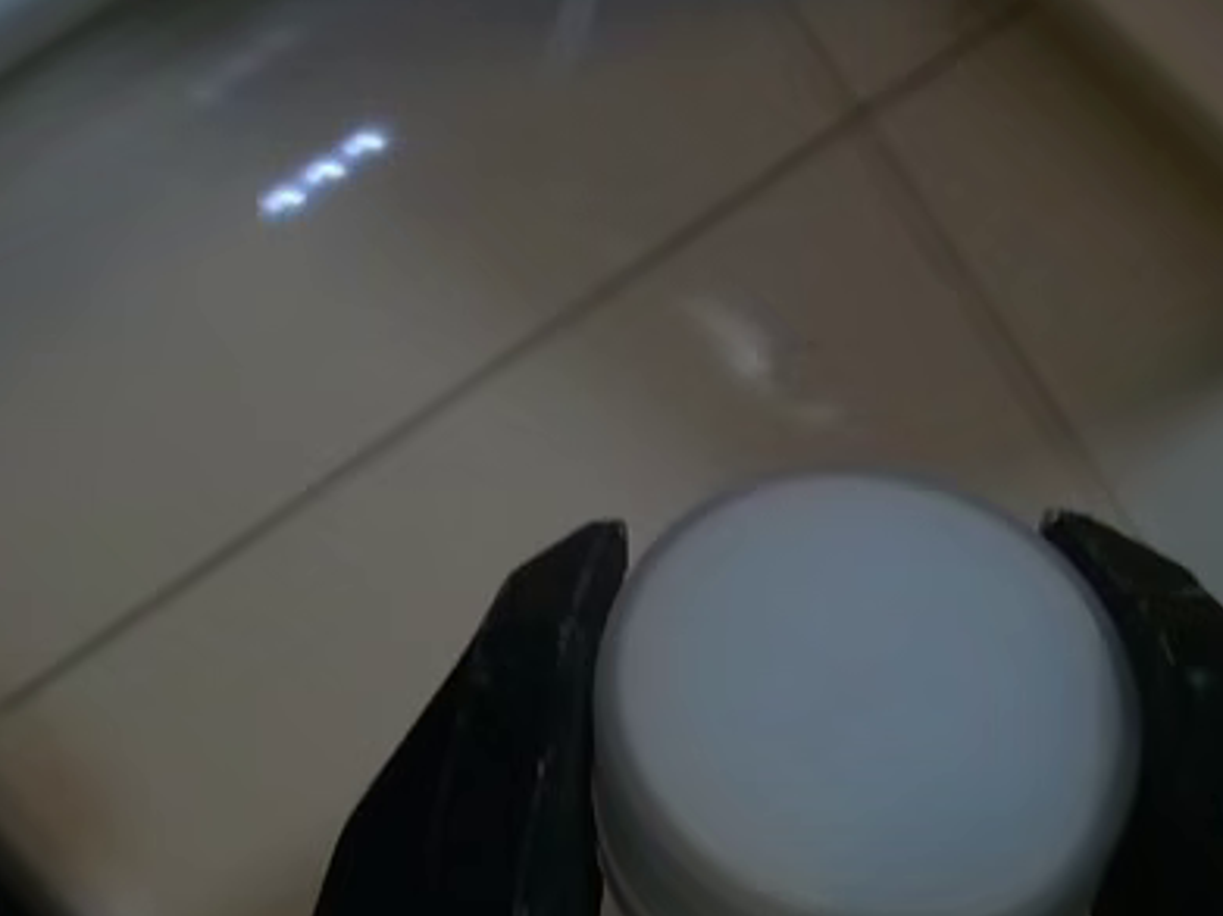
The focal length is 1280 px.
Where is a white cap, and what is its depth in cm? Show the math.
Position in the image: (855, 689)
Opposite edges: (597, 729), (1133, 783)
Size in pixels = sqrt((1133 - 597)^2 + (783 - 729)^2) = 539 px
Physical size: about 3.3 cm
Distance = focal length * physical size / size in pixels = 1280 * 3.3 / 539 = 7.8 cm
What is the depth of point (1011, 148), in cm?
78.4
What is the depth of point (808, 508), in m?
0.089
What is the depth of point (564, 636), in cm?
8.2
